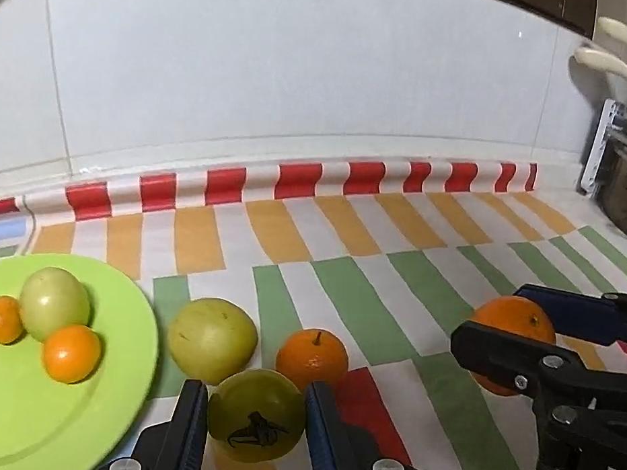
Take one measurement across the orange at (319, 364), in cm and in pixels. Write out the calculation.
Real span: about 3.6 cm
Edge pixels: (288, 337), (338, 381)
Apparent span = sqrt((338 - 288)^2 + (381 - 337)^2) = 67 px
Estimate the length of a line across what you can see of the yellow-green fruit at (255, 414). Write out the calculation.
Real span: about 2.7 cm
Edge pixels: (251, 370), (260, 461)
Apparent span = sqrt((260 - 251)^2 + (461 - 370)^2) = 91 px
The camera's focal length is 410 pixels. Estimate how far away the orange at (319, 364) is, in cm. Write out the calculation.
Depth = focal length * real span / apparent span = 410 * 3.6 / 67 = 22.0 cm
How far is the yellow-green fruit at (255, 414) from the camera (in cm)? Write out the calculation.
Depth = focal length * real span / apparent span = 410 * 2.7 / 91 = 12.2 cm
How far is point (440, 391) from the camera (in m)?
0.233
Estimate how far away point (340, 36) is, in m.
0.344
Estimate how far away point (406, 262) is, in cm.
33.8
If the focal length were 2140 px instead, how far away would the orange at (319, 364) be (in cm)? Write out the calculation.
Depth = focal length * real span / apparent span = 2140 * 3.6 / 67 = 115.0 cm
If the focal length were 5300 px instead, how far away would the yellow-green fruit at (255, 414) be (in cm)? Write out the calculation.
Depth = focal length * real span / apparent span = 5300 * 2.7 / 91 = 157.3 cm
